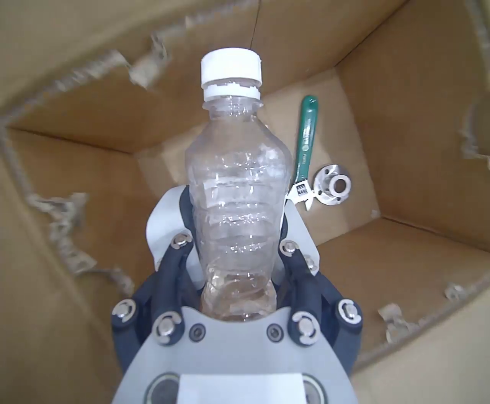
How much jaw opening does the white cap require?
0.8 inches.
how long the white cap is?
1.2 inches.
